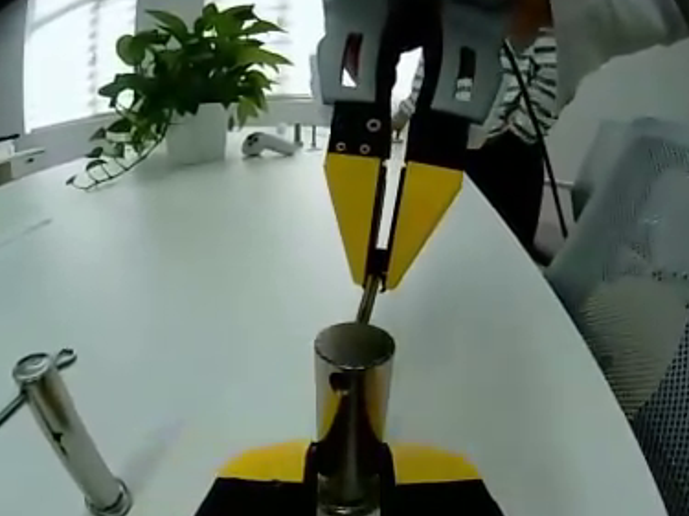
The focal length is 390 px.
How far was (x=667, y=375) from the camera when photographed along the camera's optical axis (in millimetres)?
157

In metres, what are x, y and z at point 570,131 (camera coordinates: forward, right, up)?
(1.759, 1.213, 0.694)

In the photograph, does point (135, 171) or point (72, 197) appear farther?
point (135, 171)

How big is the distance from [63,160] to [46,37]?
1.34 meters

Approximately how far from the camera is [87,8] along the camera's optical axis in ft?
7.71

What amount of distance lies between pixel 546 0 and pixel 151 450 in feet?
0.99

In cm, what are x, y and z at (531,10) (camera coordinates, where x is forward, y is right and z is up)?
(16.9, 10.6, 14.2)

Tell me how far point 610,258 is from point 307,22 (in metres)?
2.47

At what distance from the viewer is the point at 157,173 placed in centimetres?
69.0

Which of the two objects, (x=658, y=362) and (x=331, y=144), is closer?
(x=331, y=144)

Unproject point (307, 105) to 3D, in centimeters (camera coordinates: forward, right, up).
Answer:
(232.8, -23.1, 97.0)

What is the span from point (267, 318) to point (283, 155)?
721 mm

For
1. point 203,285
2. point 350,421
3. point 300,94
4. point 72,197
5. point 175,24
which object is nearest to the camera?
point 350,421

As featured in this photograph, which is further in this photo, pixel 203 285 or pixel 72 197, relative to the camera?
pixel 72 197

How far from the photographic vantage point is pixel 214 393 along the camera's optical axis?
16.0 cm

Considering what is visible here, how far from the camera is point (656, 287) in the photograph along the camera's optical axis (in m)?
0.19

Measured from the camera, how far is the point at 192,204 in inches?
18.16

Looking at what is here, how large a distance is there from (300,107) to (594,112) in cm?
176.4

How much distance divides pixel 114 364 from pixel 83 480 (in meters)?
0.10

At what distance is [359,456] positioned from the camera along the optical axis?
10.0 centimetres

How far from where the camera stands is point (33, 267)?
0.28m

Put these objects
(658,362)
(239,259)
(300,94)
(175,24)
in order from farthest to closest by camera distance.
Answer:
(300,94)
(175,24)
(239,259)
(658,362)

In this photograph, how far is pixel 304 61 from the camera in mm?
2250
